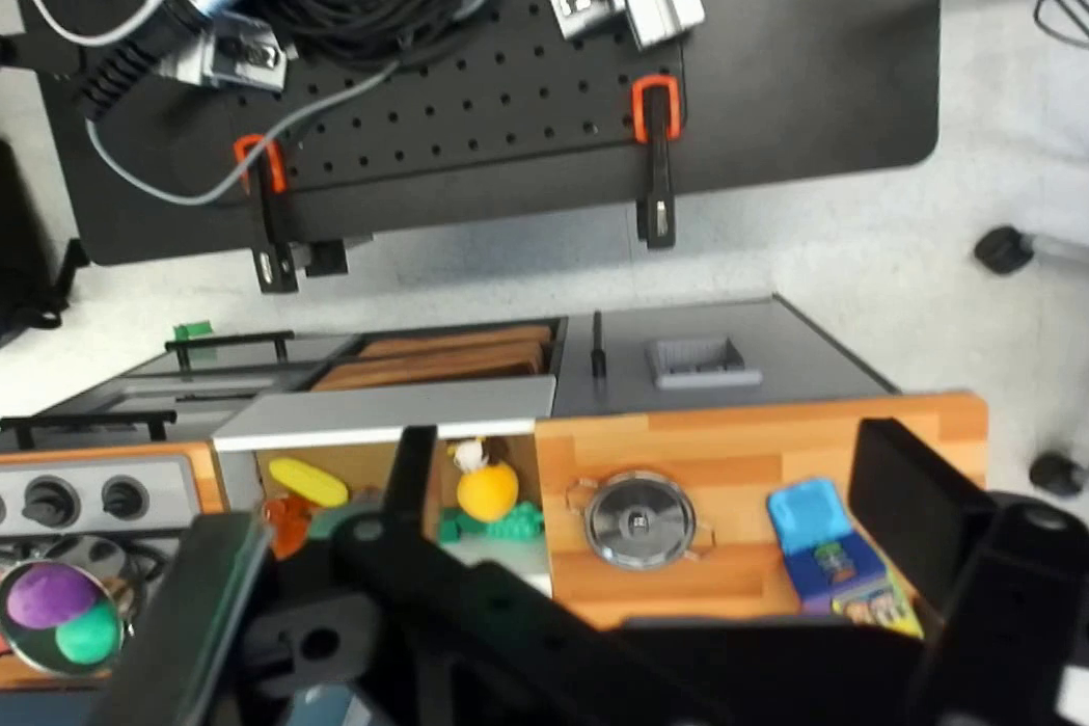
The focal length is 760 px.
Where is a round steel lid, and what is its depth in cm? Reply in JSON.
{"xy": [640, 522], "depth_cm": 71.5}
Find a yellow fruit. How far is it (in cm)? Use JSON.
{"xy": [488, 486], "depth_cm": 77.1}
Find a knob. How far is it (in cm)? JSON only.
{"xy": [50, 500], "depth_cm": 76.0}
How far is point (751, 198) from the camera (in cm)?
117.5
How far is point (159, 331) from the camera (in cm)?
135.2
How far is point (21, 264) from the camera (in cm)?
126.7
